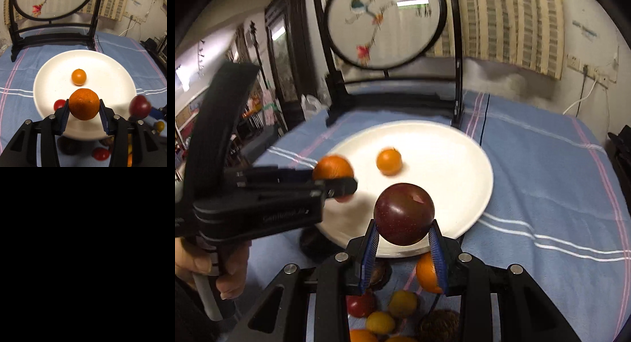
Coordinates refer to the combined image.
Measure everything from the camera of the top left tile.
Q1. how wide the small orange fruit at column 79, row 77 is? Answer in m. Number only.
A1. 0.036

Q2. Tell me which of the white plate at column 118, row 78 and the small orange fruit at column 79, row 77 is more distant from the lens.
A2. white plate

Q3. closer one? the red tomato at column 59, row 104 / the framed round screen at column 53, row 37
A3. red tomato

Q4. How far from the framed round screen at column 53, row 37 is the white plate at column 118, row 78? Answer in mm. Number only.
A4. 291

